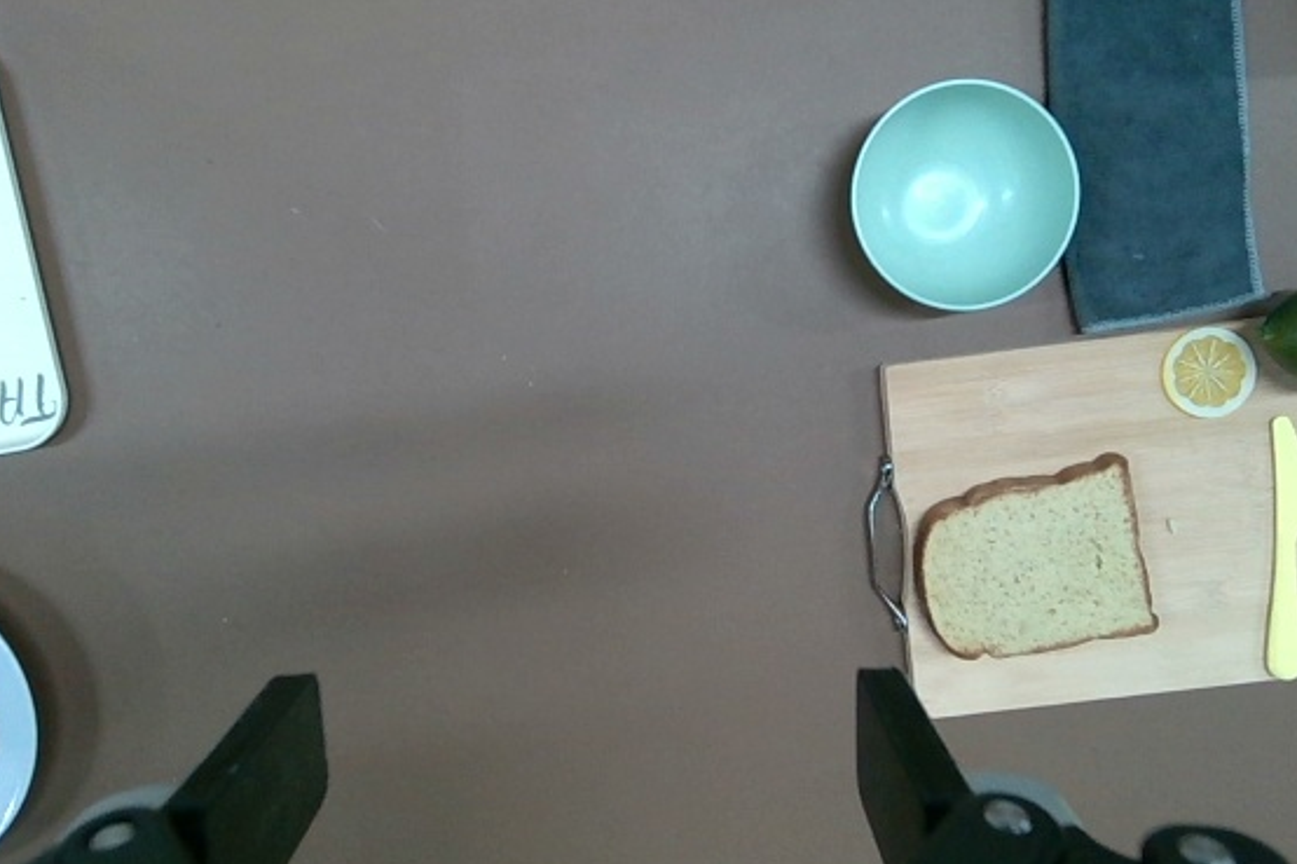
Does the bread seen at (1028, 563) measure less than 84 millimeters from side to side?
nope

